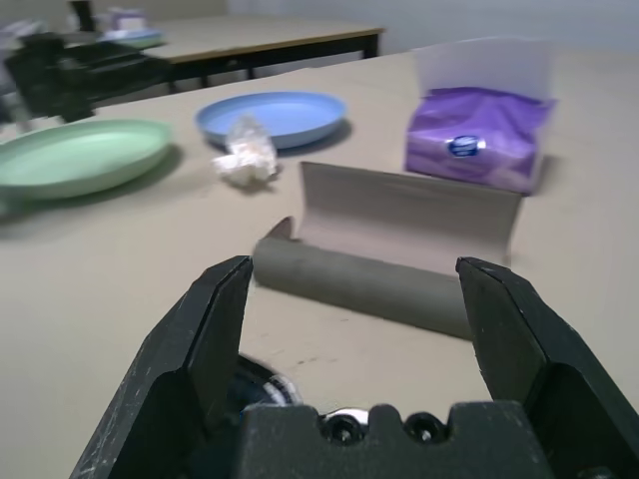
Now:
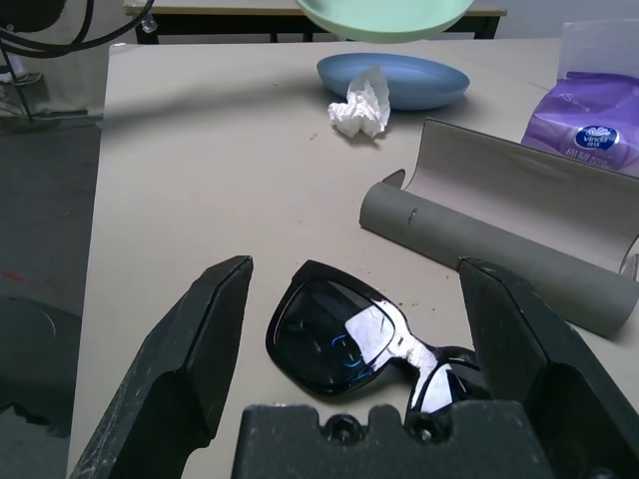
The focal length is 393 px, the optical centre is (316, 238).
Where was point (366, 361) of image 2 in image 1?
hidden
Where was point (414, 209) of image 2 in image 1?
[300, 259]
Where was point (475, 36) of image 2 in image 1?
[362, 54]
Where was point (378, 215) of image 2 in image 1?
[269, 270]
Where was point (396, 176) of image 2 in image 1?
[281, 226]
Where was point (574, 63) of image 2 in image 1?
[431, 81]
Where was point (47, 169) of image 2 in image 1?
out of view
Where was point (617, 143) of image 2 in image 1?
[483, 148]
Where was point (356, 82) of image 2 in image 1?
[234, 131]
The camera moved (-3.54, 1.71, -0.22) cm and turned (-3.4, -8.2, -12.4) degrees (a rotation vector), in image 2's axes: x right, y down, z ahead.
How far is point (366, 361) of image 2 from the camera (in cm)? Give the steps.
Same point in image 1: hidden, so can't triangulate
Estimated depth ≈ 15.7 cm
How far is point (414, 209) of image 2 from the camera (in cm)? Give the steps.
Same point in image 1: (300, 259)
Lens distortion: small
Without the rotation = (300, 259) rotated by (3.4, 8.2, 12.4) degrees = (354, 238)
Parallax in x = 354 − 414 = -60 px
Pixels from centre = 354 − 316 = 38 px
Depth = (focal length × move right − pixels from centre × move ahead) ÷ parallax = (393 × (-3.54) − 38 × (-0.22)) ÷ (-60) = (-1391.22 − (-8.36)) ÷ (-60) = -1382.86 ÷ (-60) = 23.0 cm
